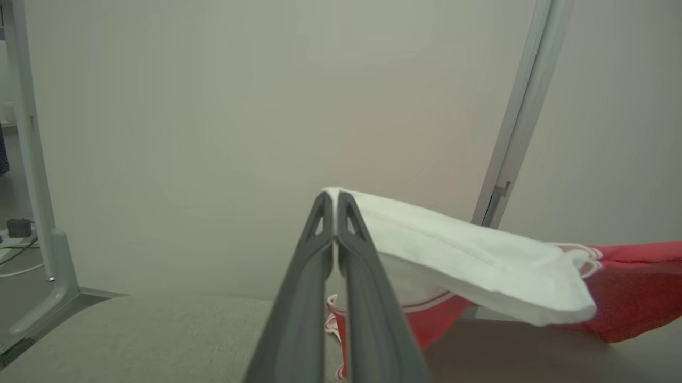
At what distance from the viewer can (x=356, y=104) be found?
512 millimetres

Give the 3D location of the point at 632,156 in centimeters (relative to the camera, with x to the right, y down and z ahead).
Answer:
(62.3, -5.7, 53.4)

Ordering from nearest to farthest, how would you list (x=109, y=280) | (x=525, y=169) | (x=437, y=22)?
1. (x=437, y=22)
2. (x=525, y=169)
3. (x=109, y=280)

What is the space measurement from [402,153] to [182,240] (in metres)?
0.539

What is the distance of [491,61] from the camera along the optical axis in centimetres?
48.7

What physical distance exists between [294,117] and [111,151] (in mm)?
410

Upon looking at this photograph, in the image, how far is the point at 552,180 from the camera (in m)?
0.558

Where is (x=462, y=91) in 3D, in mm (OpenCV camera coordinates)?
(233, -176, 504)

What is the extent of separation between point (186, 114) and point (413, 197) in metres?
0.499

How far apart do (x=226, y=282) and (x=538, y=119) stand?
0.788 m

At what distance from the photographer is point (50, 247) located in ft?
2.030

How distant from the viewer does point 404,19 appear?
0.467 metres

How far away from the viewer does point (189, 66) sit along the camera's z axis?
496mm

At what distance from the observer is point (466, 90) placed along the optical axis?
50.3 cm

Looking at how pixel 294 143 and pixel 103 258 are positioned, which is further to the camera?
pixel 103 258

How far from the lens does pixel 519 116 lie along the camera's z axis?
52.1 cm

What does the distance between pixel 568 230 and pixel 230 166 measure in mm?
768

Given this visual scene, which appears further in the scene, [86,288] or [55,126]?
[86,288]

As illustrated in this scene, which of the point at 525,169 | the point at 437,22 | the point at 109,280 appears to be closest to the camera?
the point at 437,22

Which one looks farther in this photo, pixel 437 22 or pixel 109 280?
pixel 109 280

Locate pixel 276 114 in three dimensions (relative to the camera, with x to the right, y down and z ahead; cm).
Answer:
(-12.8, -13.5, 51.9)

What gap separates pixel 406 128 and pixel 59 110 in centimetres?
73.0

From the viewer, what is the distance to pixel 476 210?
57.7cm
